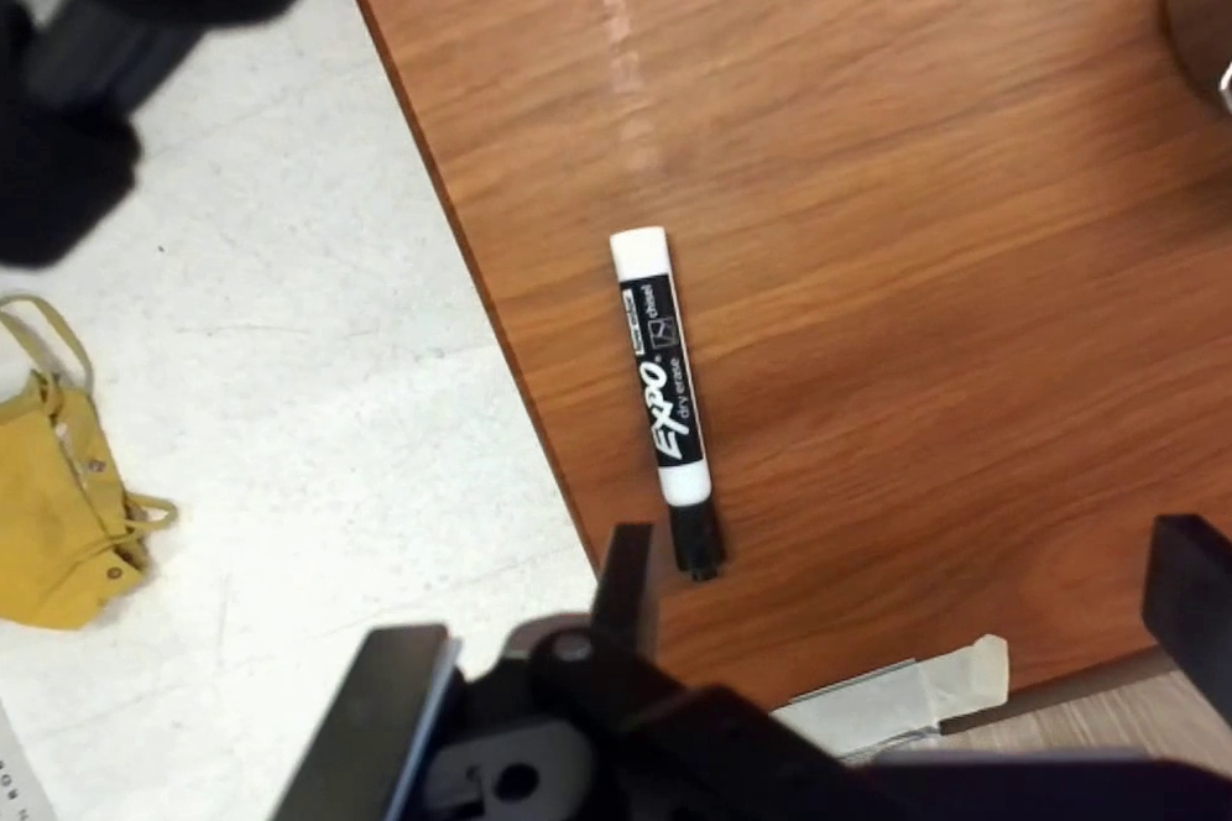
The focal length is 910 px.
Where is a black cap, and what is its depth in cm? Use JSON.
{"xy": [695, 527], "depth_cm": 30.1}
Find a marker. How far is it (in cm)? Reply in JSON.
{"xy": [641, 255], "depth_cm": 28.6}
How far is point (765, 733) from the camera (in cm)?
8.9
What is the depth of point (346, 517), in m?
1.087
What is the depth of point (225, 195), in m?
1.035
